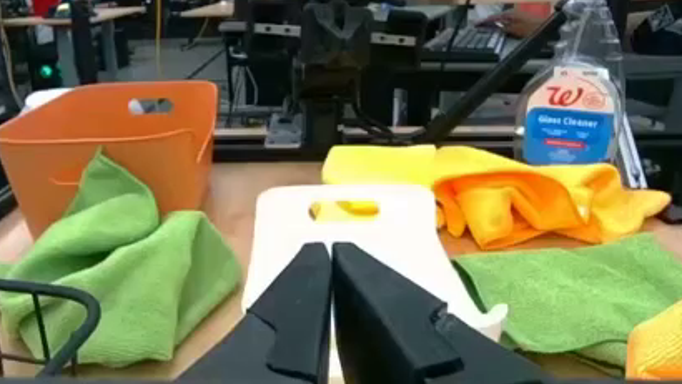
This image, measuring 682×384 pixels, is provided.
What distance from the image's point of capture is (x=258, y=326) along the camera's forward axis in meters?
0.070

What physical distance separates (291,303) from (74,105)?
0.638m

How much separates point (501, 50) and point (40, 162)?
100.9cm

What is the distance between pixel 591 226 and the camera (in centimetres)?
55.7

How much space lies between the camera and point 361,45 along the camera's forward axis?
22.16 inches

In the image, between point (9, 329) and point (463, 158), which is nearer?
point (9, 329)

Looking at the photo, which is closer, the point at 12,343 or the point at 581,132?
the point at 12,343

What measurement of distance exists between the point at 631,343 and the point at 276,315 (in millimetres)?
303

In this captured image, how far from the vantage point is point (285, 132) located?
2.745 feet

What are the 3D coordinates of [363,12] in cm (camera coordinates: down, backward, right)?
(-18.5, -55.9, 2.2)

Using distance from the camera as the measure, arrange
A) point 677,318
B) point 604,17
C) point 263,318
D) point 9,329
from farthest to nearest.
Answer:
point 604,17
point 9,329
point 677,318
point 263,318

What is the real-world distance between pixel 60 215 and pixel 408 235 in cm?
32.0

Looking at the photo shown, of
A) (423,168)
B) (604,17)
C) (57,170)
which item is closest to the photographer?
(57,170)

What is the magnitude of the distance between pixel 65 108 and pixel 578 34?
0.618m

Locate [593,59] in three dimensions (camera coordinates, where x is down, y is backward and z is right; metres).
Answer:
(-0.161, -0.685, 0.301)

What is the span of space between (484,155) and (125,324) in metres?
0.374

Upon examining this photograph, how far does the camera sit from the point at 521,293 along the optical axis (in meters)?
0.423

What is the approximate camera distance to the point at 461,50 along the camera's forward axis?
1224 millimetres

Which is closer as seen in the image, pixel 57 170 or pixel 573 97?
pixel 57 170

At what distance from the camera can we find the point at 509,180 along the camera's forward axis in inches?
21.03

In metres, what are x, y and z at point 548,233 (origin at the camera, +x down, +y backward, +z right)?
(0.041, -0.563, 0.204)

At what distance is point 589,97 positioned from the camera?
68.0 centimetres

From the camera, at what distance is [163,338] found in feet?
1.178
